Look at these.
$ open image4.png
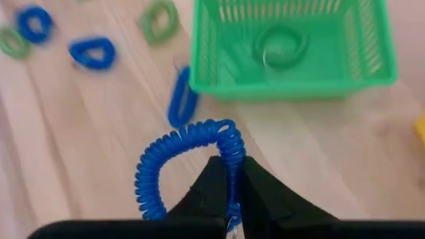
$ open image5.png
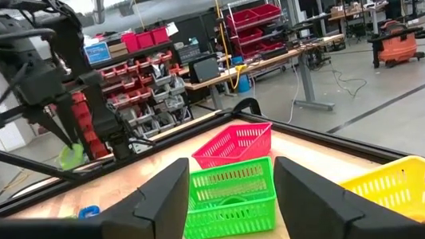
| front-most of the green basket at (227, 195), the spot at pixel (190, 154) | green basket at (227, 195) |
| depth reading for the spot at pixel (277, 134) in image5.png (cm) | 61.7 |
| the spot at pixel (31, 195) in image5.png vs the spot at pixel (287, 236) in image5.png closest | spot at pixel (287, 236) in image5.png |
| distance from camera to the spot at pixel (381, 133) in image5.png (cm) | 214.0 |
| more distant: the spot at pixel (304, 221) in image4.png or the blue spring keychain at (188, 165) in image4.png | blue spring keychain at (188, 165) in image4.png |
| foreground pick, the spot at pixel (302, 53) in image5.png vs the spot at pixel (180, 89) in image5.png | spot at pixel (180, 89) in image5.png |
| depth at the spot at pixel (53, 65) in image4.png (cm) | 30.8 |
